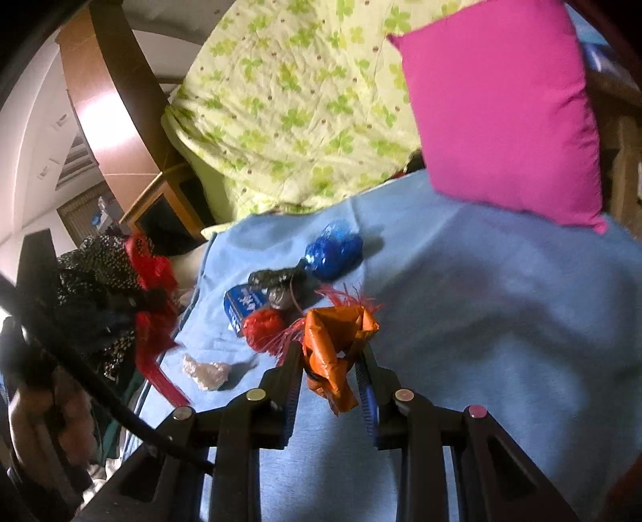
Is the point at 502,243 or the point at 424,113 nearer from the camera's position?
the point at 502,243

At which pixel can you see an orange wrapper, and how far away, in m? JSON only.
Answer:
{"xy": [333, 349], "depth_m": 0.094}

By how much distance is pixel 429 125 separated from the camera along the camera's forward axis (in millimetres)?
352

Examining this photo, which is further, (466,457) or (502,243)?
(502,243)

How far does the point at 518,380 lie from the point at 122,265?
3.669 feet

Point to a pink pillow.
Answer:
[506, 113]

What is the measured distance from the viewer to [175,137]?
2.799 ft

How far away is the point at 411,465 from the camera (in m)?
0.05

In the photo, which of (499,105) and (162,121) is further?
(162,121)

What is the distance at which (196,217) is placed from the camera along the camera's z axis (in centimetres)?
97.9

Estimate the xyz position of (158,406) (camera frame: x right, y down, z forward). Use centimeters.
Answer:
(-32.1, 23.7, 35.3)

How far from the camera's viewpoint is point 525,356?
0.16 m

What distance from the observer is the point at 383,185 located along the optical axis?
70.6cm

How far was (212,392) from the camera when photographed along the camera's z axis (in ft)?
1.06

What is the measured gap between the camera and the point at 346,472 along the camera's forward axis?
16.6 centimetres

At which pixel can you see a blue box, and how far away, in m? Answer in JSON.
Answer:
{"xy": [243, 307], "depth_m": 0.375}

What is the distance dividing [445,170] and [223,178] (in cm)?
94.9

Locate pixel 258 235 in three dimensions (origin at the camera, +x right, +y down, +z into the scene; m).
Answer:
(-0.193, -0.138, 0.691)

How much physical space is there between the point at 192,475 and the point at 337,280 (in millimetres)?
355

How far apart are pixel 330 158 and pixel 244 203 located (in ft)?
1.44
